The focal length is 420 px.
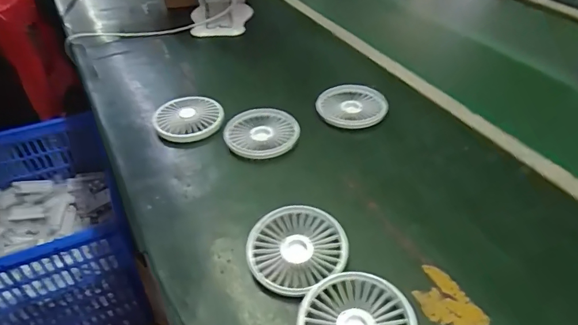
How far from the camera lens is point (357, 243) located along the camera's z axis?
16.05 inches

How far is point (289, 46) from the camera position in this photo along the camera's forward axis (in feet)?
2.375

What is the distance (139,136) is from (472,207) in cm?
39.1

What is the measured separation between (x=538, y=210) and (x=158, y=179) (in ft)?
1.309

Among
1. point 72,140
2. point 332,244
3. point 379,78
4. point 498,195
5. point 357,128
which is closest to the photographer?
point 332,244

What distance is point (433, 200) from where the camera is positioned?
0.437 meters

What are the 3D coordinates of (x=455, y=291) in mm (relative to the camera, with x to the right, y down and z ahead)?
(143, 110, 363)

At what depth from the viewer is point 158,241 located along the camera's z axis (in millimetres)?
415

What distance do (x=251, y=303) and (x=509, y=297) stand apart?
0.218m

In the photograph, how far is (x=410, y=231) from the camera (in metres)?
0.414

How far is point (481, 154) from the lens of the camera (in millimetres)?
479

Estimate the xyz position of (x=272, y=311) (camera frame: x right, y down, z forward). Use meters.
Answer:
(-0.014, 0.125, 0.357)

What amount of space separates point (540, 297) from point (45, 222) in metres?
1.106

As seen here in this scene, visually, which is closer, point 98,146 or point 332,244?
point 332,244

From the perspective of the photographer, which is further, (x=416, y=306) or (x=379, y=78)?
(x=379, y=78)

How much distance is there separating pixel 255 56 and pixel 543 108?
0.748m

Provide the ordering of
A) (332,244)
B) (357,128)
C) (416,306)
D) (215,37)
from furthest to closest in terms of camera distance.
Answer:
(215,37) → (357,128) → (332,244) → (416,306)

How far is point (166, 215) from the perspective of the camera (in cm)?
43.9

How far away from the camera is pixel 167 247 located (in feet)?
1.345

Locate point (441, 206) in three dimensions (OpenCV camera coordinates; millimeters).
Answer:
(155, 45, 431)

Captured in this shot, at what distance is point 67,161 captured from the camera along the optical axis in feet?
3.729

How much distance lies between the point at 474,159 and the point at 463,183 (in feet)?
0.138

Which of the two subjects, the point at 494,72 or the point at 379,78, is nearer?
the point at 379,78
